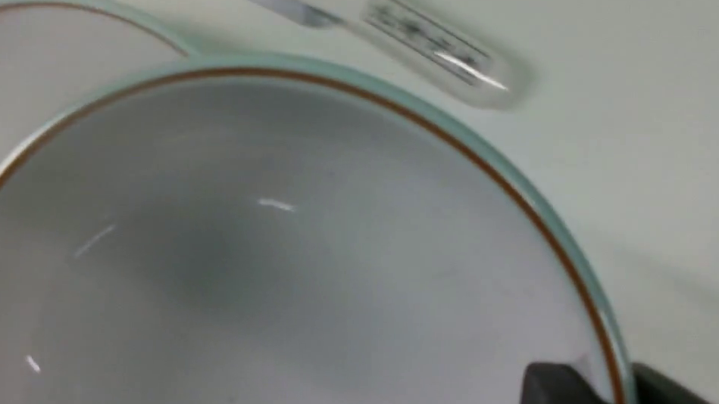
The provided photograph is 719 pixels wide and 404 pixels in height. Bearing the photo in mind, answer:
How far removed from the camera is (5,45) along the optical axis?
23.4 cm

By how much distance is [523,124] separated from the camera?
22.2 cm

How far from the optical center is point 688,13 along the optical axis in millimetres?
217

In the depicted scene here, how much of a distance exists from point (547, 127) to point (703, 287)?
6.8cm

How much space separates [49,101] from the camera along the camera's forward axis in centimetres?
23.6

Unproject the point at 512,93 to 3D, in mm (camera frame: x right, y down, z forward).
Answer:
(49, -34, 223)

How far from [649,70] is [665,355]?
8.8 centimetres

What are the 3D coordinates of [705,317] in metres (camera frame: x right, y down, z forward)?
(0.105, 0.035, 0.212)

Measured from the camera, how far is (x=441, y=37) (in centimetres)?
22.5

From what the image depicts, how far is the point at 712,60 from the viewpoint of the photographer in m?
0.216

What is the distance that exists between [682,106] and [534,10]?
0.177 feet

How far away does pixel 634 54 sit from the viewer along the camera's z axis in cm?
21.9

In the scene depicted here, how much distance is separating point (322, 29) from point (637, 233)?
12.0 cm

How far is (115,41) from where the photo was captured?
0.230 meters

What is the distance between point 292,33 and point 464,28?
0.057 meters

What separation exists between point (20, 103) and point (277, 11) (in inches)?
3.72

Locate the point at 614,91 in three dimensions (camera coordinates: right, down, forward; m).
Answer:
(0.079, -0.034, 0.219)

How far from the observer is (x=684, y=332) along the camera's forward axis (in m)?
0.212
